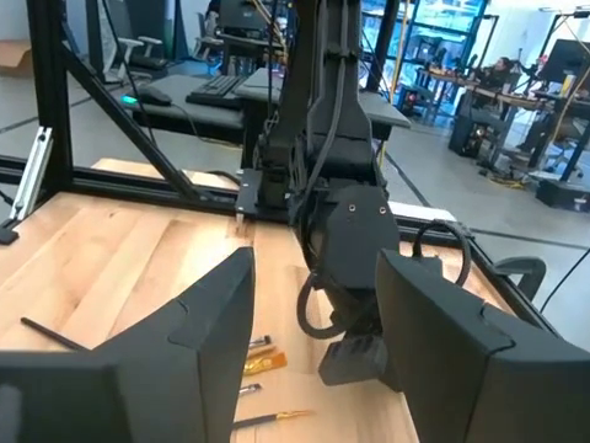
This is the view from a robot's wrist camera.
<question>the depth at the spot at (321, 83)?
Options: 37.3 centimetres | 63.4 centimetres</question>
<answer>37.3 centimetres</answer>
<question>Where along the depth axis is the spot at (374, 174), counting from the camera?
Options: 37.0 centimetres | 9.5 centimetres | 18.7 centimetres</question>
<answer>37.0 centimetres</answer>
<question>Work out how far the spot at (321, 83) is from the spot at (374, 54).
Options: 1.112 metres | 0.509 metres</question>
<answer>1.112 metres</answer>
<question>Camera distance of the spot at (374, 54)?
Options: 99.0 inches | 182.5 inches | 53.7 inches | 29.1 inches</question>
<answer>53.7 inches</answer>
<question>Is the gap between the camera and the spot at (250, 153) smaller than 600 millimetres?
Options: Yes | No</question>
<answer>No</answer>
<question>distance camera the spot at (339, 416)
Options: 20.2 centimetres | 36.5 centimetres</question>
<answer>36.5 centimetres</answer>
